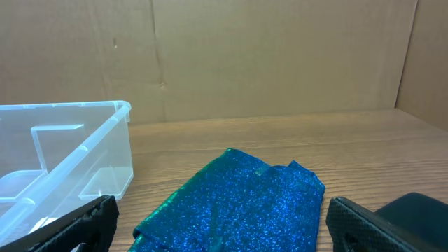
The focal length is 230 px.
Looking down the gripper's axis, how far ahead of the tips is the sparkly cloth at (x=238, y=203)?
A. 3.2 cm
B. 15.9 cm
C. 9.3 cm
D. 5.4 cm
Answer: B
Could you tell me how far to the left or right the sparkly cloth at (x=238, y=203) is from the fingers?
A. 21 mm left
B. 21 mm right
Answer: B
